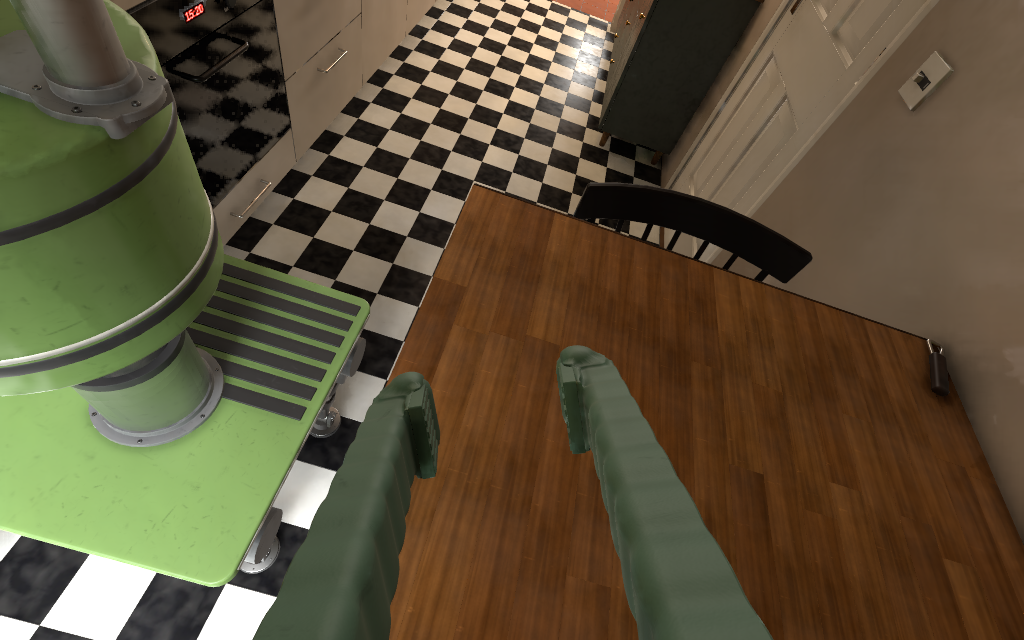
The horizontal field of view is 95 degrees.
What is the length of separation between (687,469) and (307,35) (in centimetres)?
169.5

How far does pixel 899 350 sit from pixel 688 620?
0.857 metres

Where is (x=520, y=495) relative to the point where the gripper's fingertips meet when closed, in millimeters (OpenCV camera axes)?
(15, 129, 223)

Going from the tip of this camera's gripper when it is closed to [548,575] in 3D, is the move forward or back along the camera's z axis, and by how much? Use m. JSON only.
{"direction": "forward", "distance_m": 0.189}

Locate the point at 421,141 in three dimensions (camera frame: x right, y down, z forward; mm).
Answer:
(-433, -855, 2252)

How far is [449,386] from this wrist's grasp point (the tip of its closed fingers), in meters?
0.279

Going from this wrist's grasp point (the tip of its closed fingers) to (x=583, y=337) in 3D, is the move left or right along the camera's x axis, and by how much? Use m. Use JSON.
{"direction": "right", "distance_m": 0.096}

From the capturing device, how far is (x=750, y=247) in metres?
1.008

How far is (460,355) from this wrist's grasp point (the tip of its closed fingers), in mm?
301

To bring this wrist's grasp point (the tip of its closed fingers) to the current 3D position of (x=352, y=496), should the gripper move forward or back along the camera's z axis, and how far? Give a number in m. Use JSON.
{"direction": "back", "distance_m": 0.099}

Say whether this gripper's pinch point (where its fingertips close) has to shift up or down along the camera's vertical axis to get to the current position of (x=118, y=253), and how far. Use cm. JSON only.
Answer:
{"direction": "up", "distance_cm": 10.1}

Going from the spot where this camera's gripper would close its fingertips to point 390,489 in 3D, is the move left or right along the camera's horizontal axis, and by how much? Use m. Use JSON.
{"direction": "left", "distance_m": 0.030}

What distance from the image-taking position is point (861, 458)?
58.1cm

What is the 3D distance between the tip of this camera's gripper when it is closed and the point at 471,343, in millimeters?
312

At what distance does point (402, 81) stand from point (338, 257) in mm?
1291

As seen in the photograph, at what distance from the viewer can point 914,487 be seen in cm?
57.6

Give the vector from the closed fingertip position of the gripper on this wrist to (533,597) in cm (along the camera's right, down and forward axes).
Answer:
(2.6, 20.0, 17.6)

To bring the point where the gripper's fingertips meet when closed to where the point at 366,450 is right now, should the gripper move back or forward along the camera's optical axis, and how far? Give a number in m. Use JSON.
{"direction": "back", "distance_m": 0.069}

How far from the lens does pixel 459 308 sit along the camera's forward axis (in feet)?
1.848

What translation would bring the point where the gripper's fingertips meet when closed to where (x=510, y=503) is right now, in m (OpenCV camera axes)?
(0.006, 0.134, 0.217)
